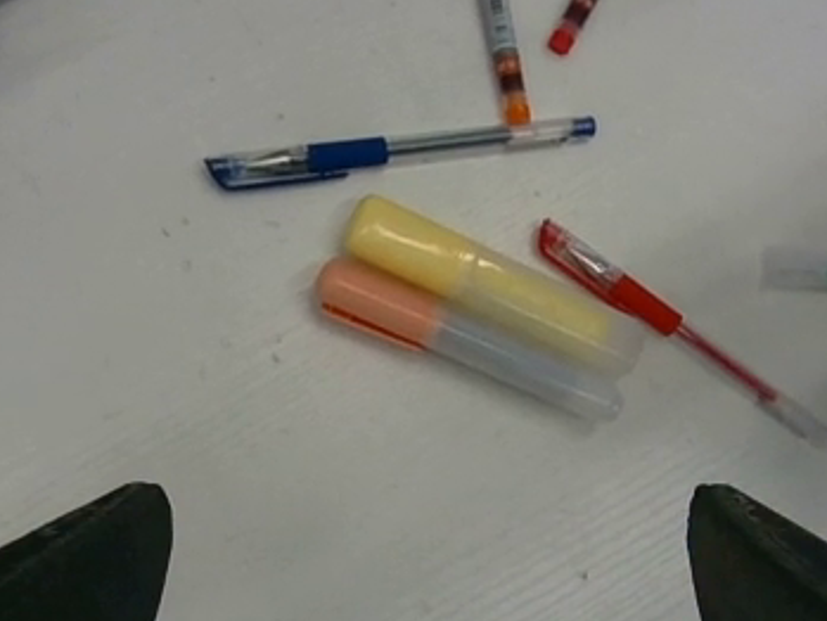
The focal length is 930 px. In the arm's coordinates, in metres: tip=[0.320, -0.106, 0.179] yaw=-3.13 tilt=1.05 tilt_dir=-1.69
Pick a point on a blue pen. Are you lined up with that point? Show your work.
Blue pen: at (387, 150)
Spot straight below the gripper: (333, 524)
Offset right in the picture ≈ 0.017 m
Offset up in the picture ≈ 0.137 m
Picture right, in the arm's axes = (cos(yaw), sin(yaw)) = (cos(-3.13), sin(-3.13)) = (-1.000, -0.012)
Picture up, in the arm's axes = (-sin(yaw), cos(yaw)) = (0.012, -1.000)
Move = offset right · picture right + offset up · picture up = 0.017 · (-1.000, -0.012) + 0.137 · (0.012, -1.000) = (-0.015, -0.137) m
Goal = tip + move = (0.320, -0.106) + (-0.015, -0.137) = (0.305, -0.243) m
Length of the move = √((-0.015)² + (-0.137)²) = 0.138 m
Lined up (within 0.02 m)? 0.138 ≥ 0.02, so no
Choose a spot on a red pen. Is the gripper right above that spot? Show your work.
Red pen: at (657, 321)
Spot straight below the gripper: (333, 524)
Offset right in the picture ≈ 0.123 m
Offset up in the picture ≈ 0.079 m
Picture right, in the arm's axes = (cos(yaw), sin(yaw)) = (cos(-3.13), sin(-3.13)) = (-1.000, -0.012)
Picture up, in the arm's axes = (-sin(yaw), cos(yaw)) = (0.012, -1.000)
Move = offset right · picture right + offset up · picture up = 0.123 · (-1.000, -0.012) + 0.079 · (0.012, -1.000) = (-0.122, -0.080) m
Goal = tip + move = (0.320, -0.106) + (-0.122, -0.080) = (0.198, -0.186) m
Length of the move = √((-0.122)² + (-0.080)²) = 0.146 m
Lined up (within 0.02 m)? 0.146 ≥ 0.02, so no
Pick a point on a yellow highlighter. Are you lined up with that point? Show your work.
Yellow highlighter: at (479, 290)
Spot straight below the gripper: (333, 524)
Offset right in the picture ≈ 0.050 m
Offset up in the picture ≈ 0.083 m
Picture right, in the arm's axes = (cos(yaw), sin(yaw)) = (cos(-3.13), sin(-3.13)) = (-1.000, -0.012)
Picture up, in the arm's axes = (-sin(yaw), cos(yaw)) = (0.012, -1.000)
Move = offset right · picture right + offset up · picture up = 0.050 · (-1.000, -0.012) + 0.083 · (0.012, -1.000) = (-0.049, -0.084) m
Goal = tip + move = (0.320, -0.106) + (-0.049, -0.084) = (0.271, -0.190) m
Length of the move = √((-0.049)² + (-0.084)²) = 0.097 m
Lined up (within 0.02 m)? 0.097 ≥ 0.02, so no
